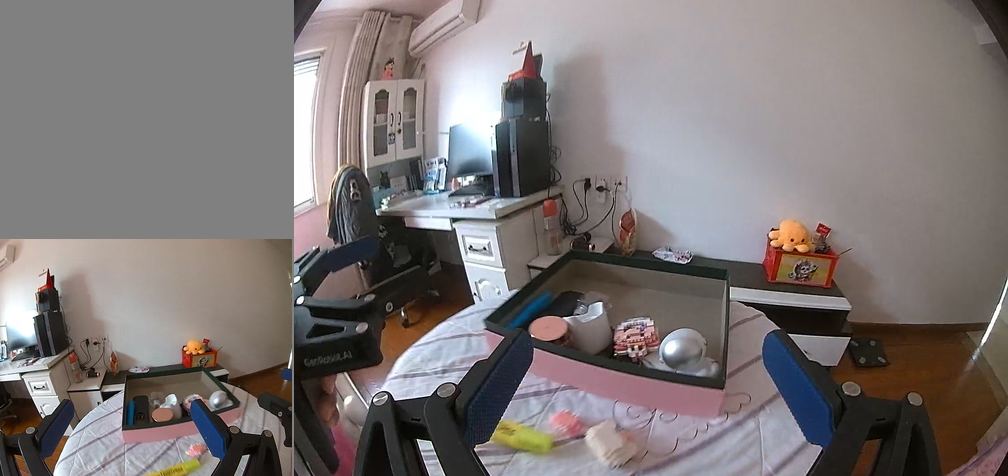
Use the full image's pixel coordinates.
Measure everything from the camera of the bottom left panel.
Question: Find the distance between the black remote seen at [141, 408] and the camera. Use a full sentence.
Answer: The black remote seen at [141, 408] is at a depth of 358 mm.

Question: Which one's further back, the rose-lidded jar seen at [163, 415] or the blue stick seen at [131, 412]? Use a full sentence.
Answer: Of the rose-lidded jar seen at [163, 415] and the blue stick seen at [131, 412], the camera is farther from the blue stick.

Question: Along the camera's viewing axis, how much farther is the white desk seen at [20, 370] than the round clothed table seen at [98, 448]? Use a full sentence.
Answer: The extra depth of the white desk seen at [20, 370] over the round clothed table seen at [98, 448] is 519 mm.

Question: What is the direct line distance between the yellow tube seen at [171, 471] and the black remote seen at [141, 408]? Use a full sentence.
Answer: The direct distance between the yellow tube seen at [171, 471] and the black remote seen at [141, 408] works out to 198 mm.

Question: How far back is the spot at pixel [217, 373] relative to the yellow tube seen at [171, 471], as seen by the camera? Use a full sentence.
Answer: With the yellow tube seen at [171, 471] set to zero depth, the spot at pixel [217, 373] sits at 1005 mm.

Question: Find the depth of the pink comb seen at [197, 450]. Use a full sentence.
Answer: The depth of the pink comb seen at [197, 450] is 214 mm.

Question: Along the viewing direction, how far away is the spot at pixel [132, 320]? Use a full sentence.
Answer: The depth of the spot at pixel [132, 320] is 1297 mm.

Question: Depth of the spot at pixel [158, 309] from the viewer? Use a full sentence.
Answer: The distance between the camera and the spot at pixel [158, 309] comes out to 1295 mm.

